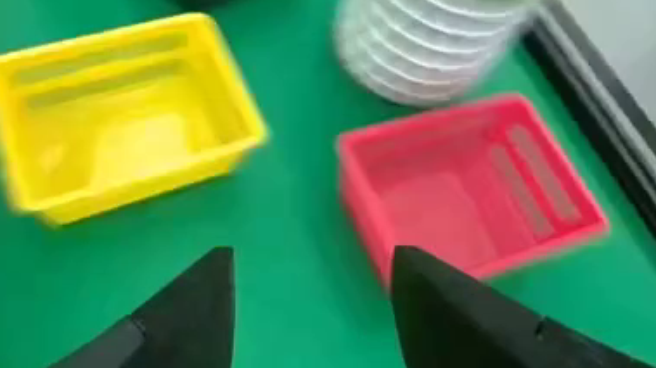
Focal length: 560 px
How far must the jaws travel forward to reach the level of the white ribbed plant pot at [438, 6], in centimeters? 27.3 cm along the approach axis.
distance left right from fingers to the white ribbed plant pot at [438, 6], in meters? For the white ribbed plant pot at [438, 6]: 0.103 m right.
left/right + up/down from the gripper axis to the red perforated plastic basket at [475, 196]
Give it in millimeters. To center the red perforated plastic basket at [475, 196] on the tool axis, the gripper moves 149 mm right and 106 mm down.
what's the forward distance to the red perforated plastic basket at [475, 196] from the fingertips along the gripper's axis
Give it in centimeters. 28.5 cm.
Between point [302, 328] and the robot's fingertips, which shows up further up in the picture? In the picture, the robot's fingertips appear further up.
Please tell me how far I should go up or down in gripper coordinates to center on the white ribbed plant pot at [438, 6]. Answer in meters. The up/down move of the end effector in its own frame that lines it up with the white ribbed plant pot at [438, 6] is 0.030 m up.
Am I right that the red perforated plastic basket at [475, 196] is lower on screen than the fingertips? No.
